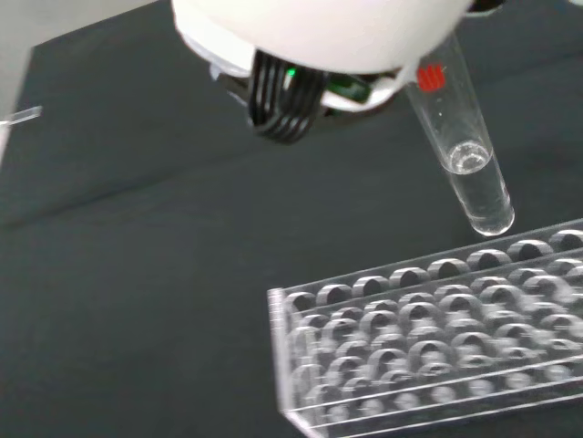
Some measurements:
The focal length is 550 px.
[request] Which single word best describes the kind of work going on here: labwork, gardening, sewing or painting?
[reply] Labwork
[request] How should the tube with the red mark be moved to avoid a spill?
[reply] Keep it as upright as possible and move it slowly, since it holds liquid.
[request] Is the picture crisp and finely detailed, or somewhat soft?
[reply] It is somewhat soft, with fine details looking a little blurry.
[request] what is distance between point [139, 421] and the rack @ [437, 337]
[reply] 9.0 in
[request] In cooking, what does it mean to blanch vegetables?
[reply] Boil briefly, then chill quickly
